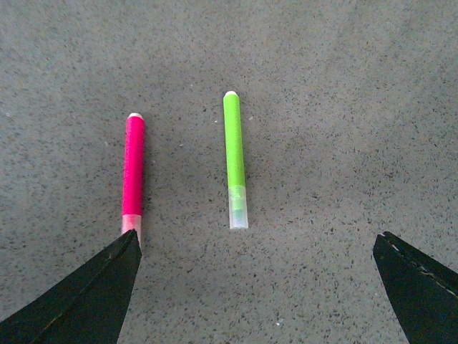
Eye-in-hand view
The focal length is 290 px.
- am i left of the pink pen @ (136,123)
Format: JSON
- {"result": false}
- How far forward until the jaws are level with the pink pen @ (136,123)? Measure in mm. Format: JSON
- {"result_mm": 173}
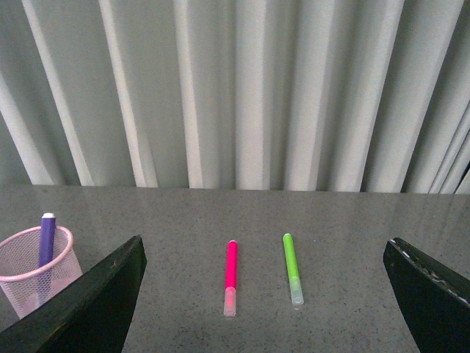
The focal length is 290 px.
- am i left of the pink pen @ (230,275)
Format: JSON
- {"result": false}
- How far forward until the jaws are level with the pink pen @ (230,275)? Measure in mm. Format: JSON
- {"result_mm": 220}
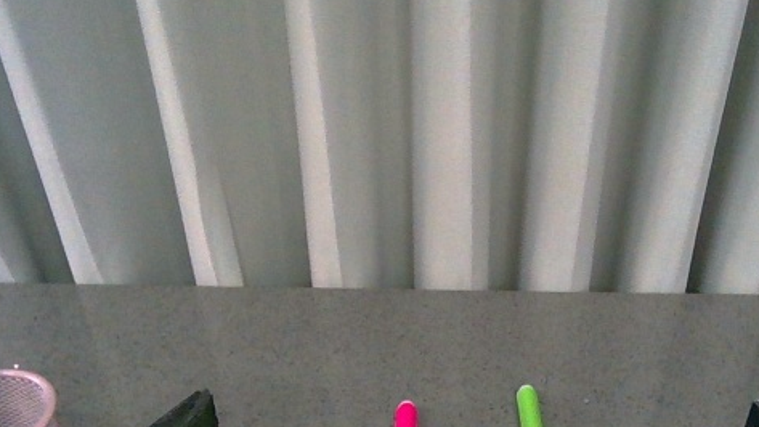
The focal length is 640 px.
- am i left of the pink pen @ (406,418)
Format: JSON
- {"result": false}
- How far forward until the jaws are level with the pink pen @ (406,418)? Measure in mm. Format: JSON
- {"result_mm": 276}
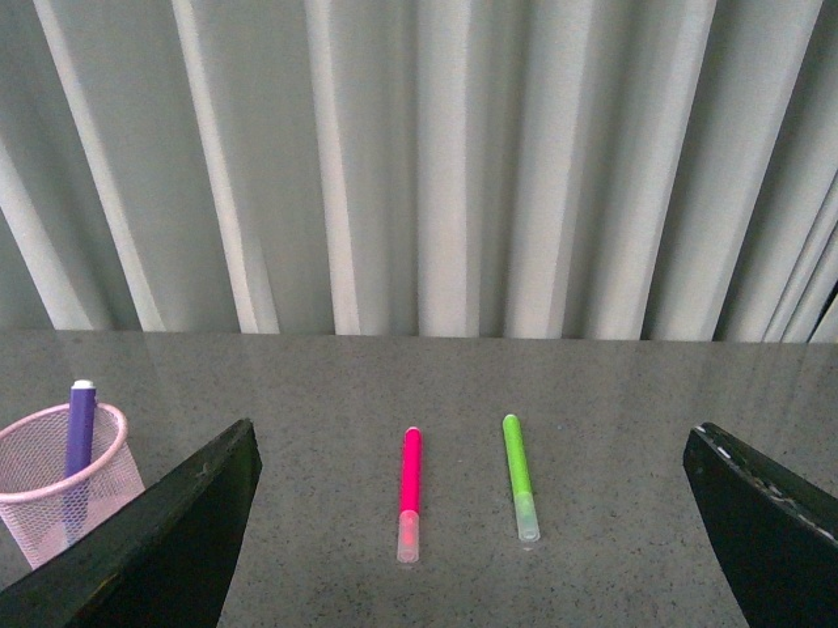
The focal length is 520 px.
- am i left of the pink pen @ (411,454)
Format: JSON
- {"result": false}
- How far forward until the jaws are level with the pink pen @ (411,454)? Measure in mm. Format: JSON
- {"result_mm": 260}
